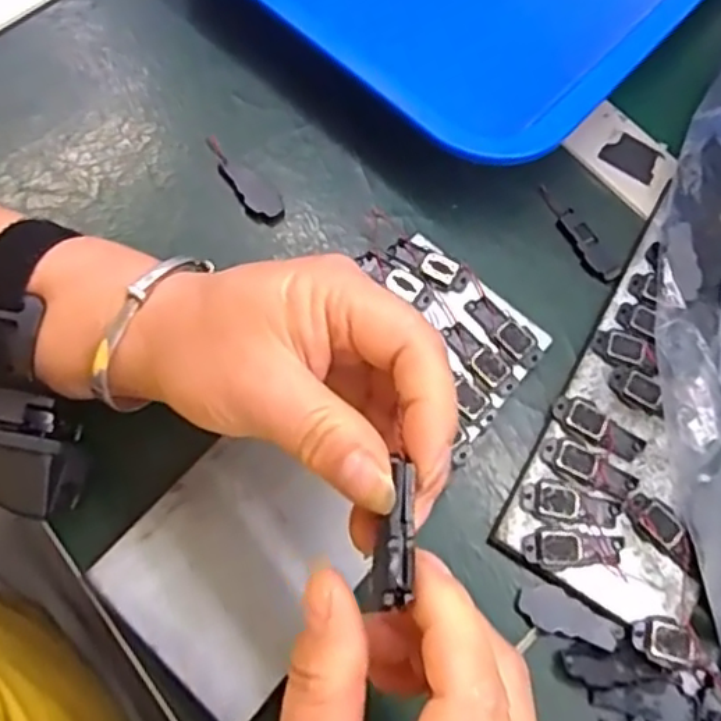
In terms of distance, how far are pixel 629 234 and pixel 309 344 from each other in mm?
206

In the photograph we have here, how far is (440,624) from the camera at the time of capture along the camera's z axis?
0.212 meters

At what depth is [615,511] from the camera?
1.082 feet

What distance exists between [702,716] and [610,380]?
12.7cm

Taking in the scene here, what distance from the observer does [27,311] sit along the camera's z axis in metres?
0.274

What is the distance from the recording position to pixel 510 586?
0.325 metres

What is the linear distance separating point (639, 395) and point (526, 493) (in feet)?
0.219

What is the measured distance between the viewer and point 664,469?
337mm

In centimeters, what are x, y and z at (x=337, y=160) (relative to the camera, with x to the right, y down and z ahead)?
(-1.1, -10.3, 38.2)

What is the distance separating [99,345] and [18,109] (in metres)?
0.186

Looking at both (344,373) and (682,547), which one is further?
(682,547)

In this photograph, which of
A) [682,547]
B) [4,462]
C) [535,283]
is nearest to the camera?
[4,462]

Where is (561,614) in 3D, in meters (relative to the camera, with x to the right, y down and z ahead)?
(0.078, 0.095, 0.320)

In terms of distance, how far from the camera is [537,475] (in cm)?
33.2

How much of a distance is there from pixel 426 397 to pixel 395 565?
45mm

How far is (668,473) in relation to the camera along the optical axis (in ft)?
1.104

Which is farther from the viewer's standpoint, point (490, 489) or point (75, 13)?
point (75, 13)

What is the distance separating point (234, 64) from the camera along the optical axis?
0.399 m

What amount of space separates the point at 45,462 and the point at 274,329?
0.353 feet

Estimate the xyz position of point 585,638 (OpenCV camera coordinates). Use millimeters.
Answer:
(86, 102, 316)

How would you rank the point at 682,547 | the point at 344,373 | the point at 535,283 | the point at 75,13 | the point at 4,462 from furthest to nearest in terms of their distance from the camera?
the point at 75,13
the point at 535,283
the point at 682,547
the point at 4,462
the point at 344,373

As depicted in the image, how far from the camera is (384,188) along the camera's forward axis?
379 mm

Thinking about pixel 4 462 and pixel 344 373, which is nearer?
pixel 344 373
